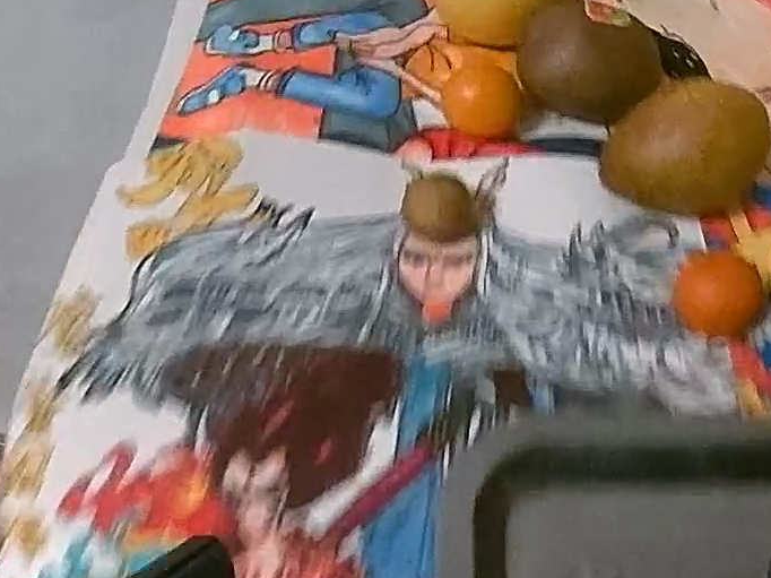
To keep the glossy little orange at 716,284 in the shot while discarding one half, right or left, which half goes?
left
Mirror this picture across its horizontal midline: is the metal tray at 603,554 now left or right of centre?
right
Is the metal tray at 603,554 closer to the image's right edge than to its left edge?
yes
